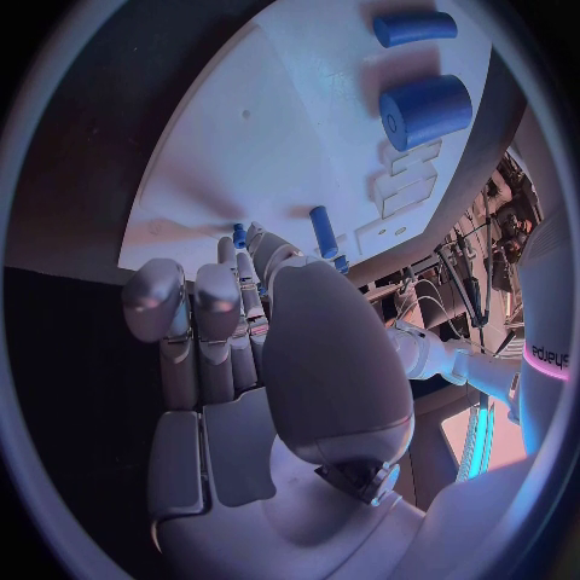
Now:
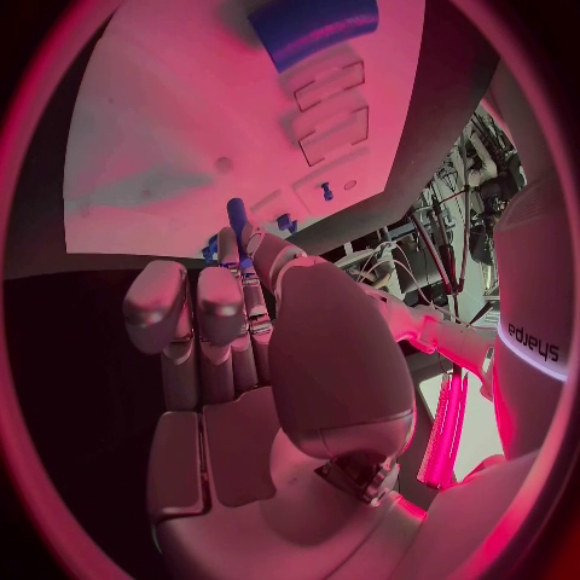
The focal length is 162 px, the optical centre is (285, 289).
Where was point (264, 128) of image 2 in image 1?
[355, 182]
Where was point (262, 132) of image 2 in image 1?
[352, 185]
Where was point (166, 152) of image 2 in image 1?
[267, 186]
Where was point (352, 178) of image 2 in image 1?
[403, 225]
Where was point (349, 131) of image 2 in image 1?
[419, 192]
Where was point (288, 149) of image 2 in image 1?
[365, 201]
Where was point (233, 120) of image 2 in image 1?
[336, 171]
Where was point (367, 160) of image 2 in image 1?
[418, 210]
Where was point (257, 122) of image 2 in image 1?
[352, 177]
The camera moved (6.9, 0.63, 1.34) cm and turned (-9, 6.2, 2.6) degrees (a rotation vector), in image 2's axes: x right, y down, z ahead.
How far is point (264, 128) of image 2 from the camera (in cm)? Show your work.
Match in image 1: (355, 182)
Lens distortion: too large to triangulate
Depth ≈ 11.7 cm
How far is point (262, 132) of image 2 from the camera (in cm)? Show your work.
Match in image 1: (352, 185)
Lens distortion: too large to triangulate
Depth ≈ 12.0 cm
